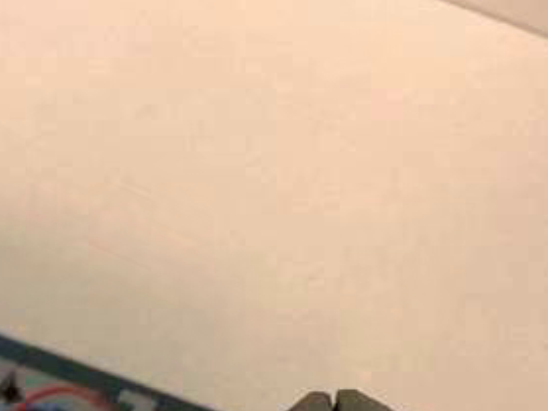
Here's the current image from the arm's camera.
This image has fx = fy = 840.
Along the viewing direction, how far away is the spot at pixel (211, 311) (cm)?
Its depth is about 46.5 cm.
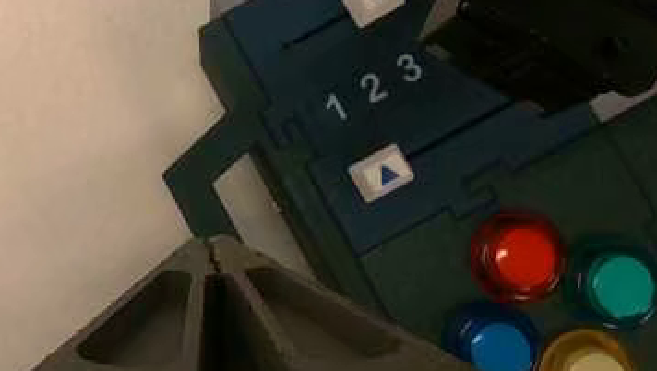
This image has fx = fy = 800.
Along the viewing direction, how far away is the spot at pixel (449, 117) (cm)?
Its depth is about 30.1 cm.
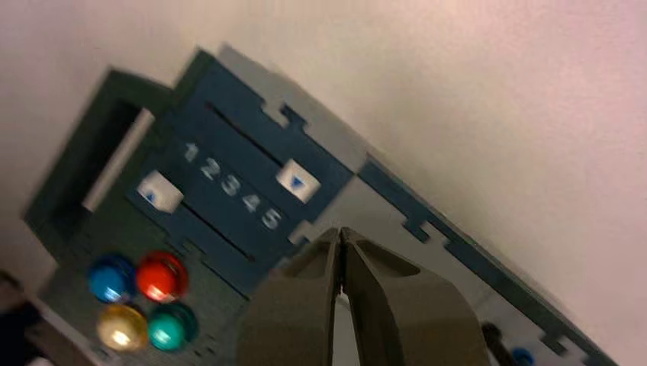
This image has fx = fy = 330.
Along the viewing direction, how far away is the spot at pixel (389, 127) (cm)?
Its depth is about 25.6 cm.
